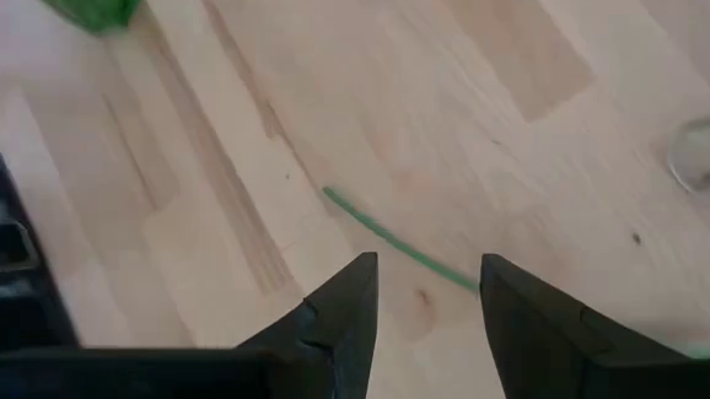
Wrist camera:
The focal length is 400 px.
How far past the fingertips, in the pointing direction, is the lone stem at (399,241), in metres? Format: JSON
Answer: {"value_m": 0.139}
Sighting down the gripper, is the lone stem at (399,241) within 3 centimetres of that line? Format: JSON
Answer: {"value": false}
